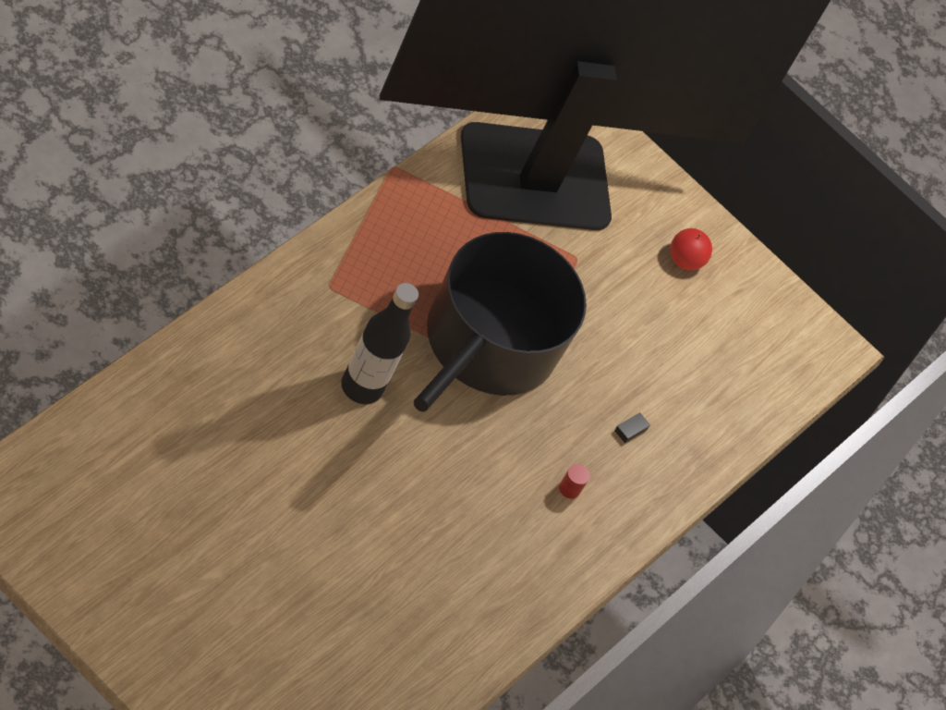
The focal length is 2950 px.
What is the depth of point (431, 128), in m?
5.40
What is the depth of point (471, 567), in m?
3.93
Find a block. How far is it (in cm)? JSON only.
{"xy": [632, 427], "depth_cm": 412.0}
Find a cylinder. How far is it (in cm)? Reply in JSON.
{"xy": [574, 481], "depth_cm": 400.8}
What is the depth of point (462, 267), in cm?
414.0
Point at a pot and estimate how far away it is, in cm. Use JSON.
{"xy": [503, 316], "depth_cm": 417.0}
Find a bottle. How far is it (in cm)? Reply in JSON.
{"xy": [380, 348], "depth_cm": 391.8}
